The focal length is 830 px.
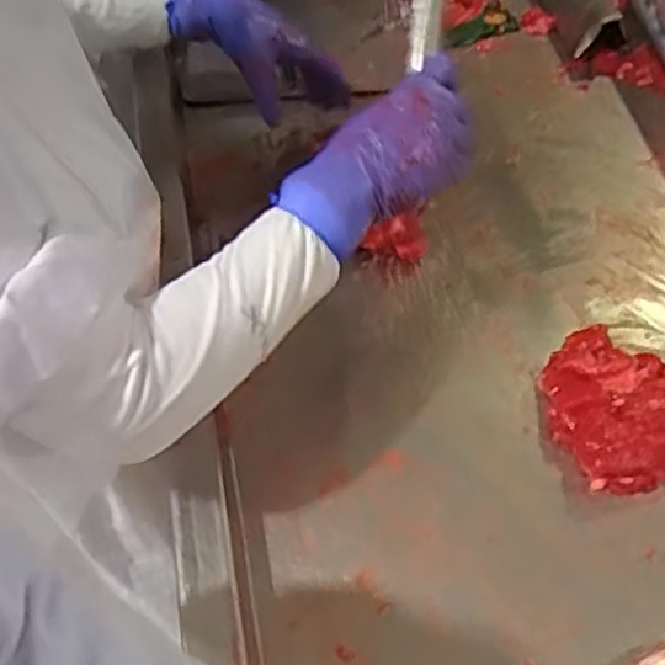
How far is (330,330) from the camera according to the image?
68.5 cm

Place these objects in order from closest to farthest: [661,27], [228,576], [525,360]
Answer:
[228,576] → [525,360] → [661,27]

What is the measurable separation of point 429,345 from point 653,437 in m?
0.191

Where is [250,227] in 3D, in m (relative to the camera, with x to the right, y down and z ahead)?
(-0.054, -0.068, 0.539)

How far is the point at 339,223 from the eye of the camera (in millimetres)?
552

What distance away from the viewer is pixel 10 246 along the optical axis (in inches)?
16.49

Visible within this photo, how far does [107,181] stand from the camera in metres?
0.554

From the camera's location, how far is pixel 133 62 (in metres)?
0.834

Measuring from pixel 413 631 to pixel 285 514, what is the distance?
123 mm

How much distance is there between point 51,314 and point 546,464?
392 mm

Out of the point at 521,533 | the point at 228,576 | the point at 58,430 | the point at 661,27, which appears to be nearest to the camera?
the point at 58,430

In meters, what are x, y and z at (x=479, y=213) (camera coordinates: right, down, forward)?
(0.138, -0.111, 0.782)

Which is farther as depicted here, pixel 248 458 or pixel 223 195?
pixel 223 195

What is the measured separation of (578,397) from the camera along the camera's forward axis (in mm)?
619

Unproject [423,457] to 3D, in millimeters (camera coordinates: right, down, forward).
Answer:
(69, 96, 631)

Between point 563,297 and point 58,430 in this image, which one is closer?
point 58,430

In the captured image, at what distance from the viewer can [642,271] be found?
0.731m

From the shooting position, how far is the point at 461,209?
0.784 metres

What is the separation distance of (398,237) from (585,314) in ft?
0.573

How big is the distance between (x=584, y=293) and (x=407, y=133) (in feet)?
0.796

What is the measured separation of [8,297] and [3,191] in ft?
0.209

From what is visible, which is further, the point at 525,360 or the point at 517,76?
the point at 517,76

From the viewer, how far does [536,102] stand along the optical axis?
87.2 cm
